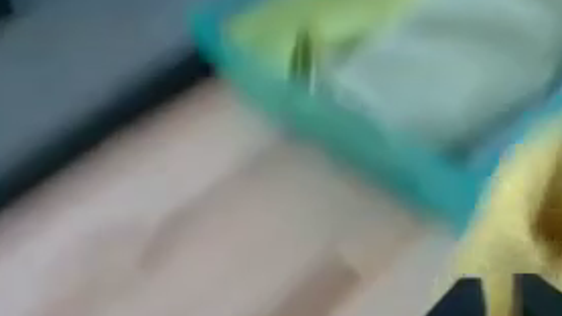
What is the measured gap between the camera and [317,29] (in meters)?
0.40

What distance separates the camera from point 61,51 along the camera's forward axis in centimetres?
232.2

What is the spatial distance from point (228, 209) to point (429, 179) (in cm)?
13.7

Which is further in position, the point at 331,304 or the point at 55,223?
the point at 55,223

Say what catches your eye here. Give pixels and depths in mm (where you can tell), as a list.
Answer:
- yellow towel (546, 250)
- bin (388, 154): 322 mm

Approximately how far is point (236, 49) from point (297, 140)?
67 mm

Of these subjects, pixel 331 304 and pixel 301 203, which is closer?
pixel 331 304

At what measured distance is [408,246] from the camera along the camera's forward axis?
1.100ft

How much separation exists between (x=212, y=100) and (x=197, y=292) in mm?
162

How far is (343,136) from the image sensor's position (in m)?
0.36

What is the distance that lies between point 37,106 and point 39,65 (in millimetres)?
215

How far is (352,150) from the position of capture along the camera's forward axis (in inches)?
14.20

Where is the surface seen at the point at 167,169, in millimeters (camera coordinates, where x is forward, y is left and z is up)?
(444, 69, -8)

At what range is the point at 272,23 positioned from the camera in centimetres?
43.9

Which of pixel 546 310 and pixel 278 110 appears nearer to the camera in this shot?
pixel 546 310

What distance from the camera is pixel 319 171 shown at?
1.300ft

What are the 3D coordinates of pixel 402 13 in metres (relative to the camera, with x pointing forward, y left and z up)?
(0.371, -0.069, 0.082)

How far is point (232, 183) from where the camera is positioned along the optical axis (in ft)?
1.36
